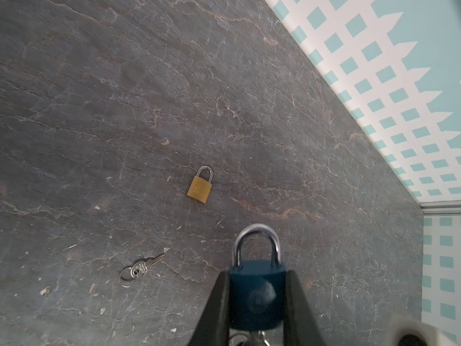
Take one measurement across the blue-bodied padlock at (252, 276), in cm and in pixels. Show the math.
Real size ≈ 2.2 cm
Endpoints: (230, 276), (285, 278)
Size in pixels = √((285 − 230)² + (278 − 276)²) = 55 px
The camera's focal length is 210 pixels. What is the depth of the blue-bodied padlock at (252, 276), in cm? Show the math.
Depth = focal length × real size ÷ size in pixels = 210 × 2.2 ÷ 55 = 8.4 cm
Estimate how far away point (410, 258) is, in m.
0.560
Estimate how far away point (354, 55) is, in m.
0.453
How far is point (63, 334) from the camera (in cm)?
17.4
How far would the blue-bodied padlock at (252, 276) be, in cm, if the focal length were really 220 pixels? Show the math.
Depth = focal length × real size ÷ size in pixels = 220 × 2.2 ÷ 55 = 8.8 cm
